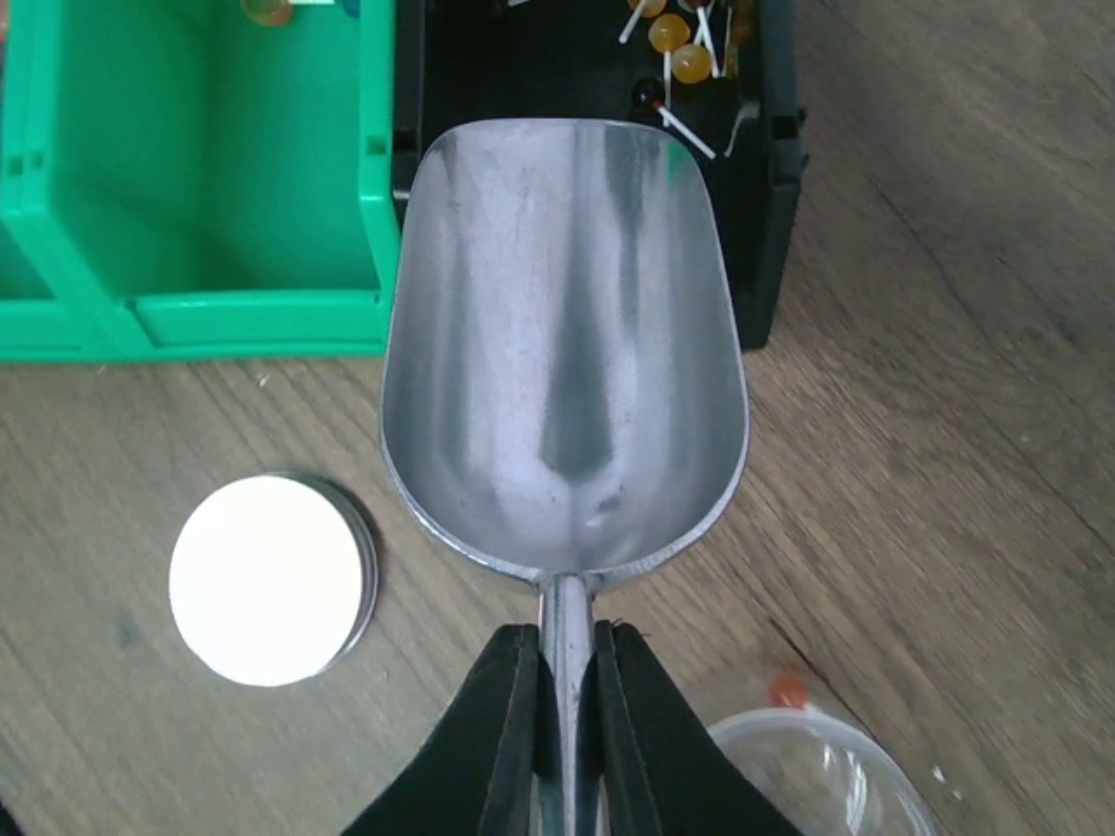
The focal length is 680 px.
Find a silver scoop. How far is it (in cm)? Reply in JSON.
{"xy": [563, 410], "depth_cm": 11.5}
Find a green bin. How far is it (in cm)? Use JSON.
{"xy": [195, 175], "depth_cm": 28.7}
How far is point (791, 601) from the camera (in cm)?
25.9
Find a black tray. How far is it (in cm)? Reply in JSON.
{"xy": [474, 60], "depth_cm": 27.2}
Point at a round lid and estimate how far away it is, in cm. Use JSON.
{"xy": [269, 565], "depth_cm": 27.0}
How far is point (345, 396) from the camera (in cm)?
28.4
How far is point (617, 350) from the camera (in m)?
0.121
